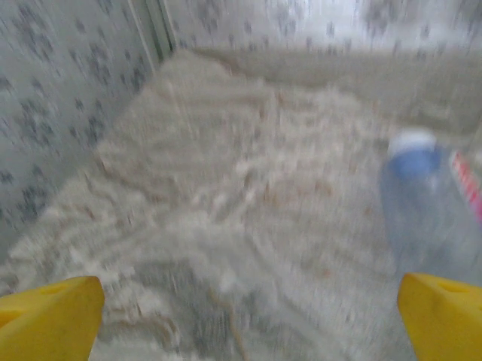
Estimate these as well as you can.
Input: Which way, left or right, would I slide the gripper in a photo edit to move it away from the red-lettered label at column 468, row 180?
Output: left
Input: Which side of the frame, left or right, is free of the red-lettered label at column 468, row 180?
Output: left
